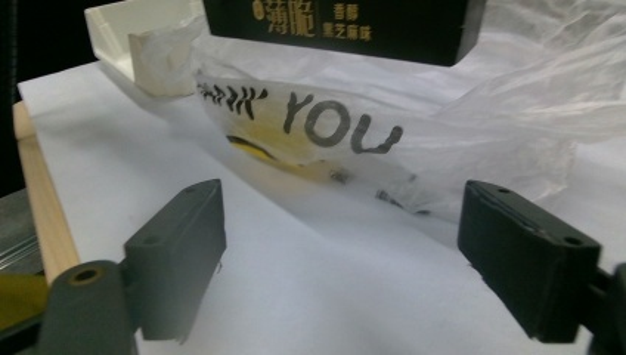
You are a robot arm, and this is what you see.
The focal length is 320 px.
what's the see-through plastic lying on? a flat white surface
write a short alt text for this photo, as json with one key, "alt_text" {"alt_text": "two dark gripper fingers over a white surface, with a clear plastic bag printed with thank you and a black box with gold lettering"}
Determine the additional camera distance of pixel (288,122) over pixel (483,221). 4.6 in.
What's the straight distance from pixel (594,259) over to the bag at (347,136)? About 5.1 in apart.
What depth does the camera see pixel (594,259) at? It's 2.5 in away.
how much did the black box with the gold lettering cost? can't tell, there's no price showing on it in the photo.
